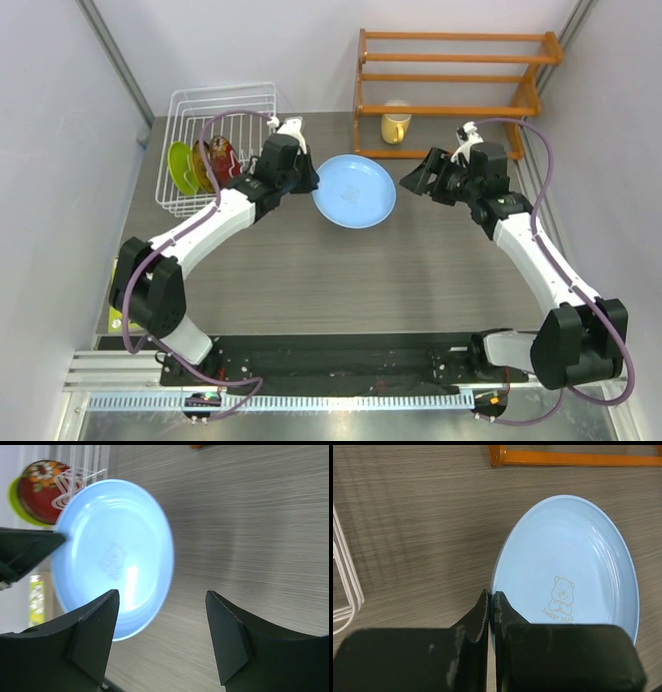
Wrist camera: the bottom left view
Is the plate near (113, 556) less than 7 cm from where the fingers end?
no

